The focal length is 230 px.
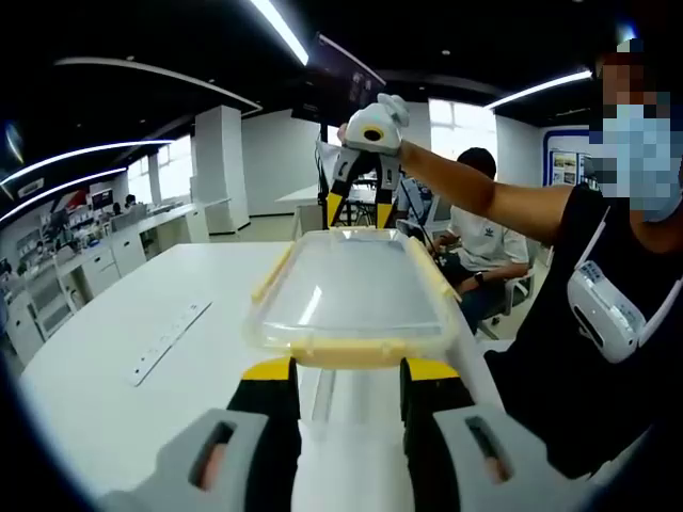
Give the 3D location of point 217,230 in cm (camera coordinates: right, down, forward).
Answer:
(-254.2, -47.5, 387.4)

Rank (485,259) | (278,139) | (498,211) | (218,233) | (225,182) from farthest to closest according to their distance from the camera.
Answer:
(278,139) → (218,233) → (225,182) → (485,259) → (498,211)

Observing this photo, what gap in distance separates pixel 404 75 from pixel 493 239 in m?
3.71

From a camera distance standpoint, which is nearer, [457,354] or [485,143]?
[457,354]

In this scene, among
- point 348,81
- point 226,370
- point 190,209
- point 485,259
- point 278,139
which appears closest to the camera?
point 226,370

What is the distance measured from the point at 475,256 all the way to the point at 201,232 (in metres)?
3.14

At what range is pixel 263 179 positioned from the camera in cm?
463.5

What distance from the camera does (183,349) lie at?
318 millimetres

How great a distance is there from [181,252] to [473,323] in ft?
4.39

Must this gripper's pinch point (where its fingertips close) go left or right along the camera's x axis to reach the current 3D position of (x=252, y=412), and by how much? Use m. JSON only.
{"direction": "left", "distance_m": 0.029}

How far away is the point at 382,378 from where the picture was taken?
0.944 ft

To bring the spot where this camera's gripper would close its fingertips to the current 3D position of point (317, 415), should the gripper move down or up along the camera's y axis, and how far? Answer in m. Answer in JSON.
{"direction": "down", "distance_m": 0.153}

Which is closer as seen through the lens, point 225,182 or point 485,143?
point 225,182

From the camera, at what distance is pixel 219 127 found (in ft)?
10.43

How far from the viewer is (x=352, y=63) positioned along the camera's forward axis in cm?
70.2

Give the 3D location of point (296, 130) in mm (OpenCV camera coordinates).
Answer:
(-1093, -2668, 4221)

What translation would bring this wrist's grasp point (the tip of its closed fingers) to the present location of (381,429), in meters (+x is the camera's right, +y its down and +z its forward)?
(0.044, 0.159, 0.085)

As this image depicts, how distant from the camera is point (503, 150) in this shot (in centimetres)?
386.4

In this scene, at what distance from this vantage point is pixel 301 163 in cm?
447.0

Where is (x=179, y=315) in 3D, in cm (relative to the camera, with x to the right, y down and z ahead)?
(-39.7, 14.2, 41.3)

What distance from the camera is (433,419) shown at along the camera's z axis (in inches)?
2.06

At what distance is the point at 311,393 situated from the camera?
0.874 ft

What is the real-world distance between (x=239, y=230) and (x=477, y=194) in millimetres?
4395

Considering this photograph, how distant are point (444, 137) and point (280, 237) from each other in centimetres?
393.3

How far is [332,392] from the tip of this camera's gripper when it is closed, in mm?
200

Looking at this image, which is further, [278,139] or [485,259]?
[278,139]

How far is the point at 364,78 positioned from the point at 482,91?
154.91 inches
